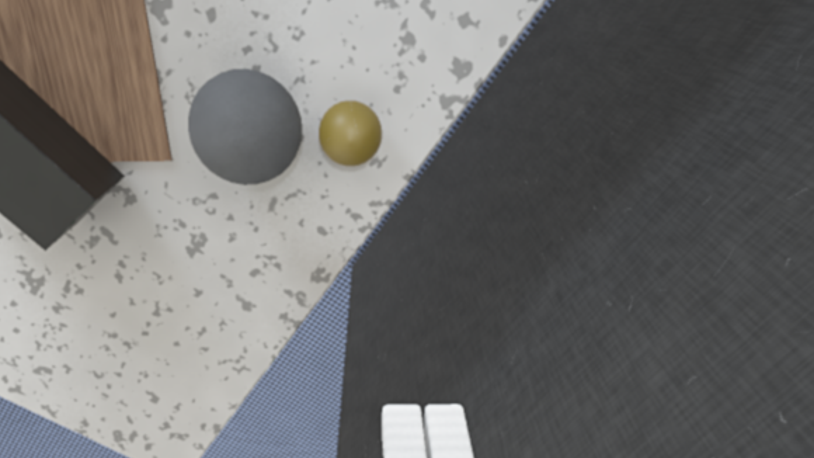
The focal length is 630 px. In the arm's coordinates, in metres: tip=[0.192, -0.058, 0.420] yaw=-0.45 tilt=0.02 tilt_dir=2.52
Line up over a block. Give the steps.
Block: pixel (11, 142)
Going straight down, the gripper lands at: (389, 92)
Error right in the image ≈ -0.215 m
Error up in the image ≈ -0.022 m
Image right, in the arm's axes = (cos(yaw), sin(yaw)) = (cos(-0.45), sin(-0.45)) = (0.900, -0.435)
Image up, in the arm's axes = (-sin(yaw), cos(yaw)) = (0.435, 0.900)
Move = error right × image right + error up × image up = -0.215 × (0.900, -0.435) + (-0.022) × (0.435, 0.900) = (-0.203, 0.074) m
Goal = tip + move = (0.192, -0.058) + (-0.203, 0.074) = (-0.011, 0.016) m
Length of the move = √((-0.203)² + 0.074²) = 0.216 m
Lined up before the move (within 0.02 m)? 0.216 ≥ 0.02, so no
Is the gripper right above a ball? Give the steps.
Ball: pixel (350, 132)
Going straight down, the gripper lands at: (389, 92)
Error right in the image ≈ -0.024 m
Error up in the image ≈ -0.017 m
Image right, in the arm's axes = (cos(yaw), sin(yaw)) = (cos(-0.45), sin(-0.45)) = (0.900, -0.435)
Image up, in the arm's axes = (-sin(yaw), cos(yaw)) = (0.435, 0.900)
Move = error right × image right + error up × image up = -0.024 × (0.900, -0.435) + (-0.017) × (0.435, 0.900) = (-0.029, -0.005) m
Goal = tip + move = (0.192, -0.058) + (-0.029, -0.005) = (0.163, -0.063) m
Length of the move = √((-0.029)² + (-0.005)²) = 0.029 m
Lined up (within 0.02 m)? 0.029 ≥ 0.02, so no
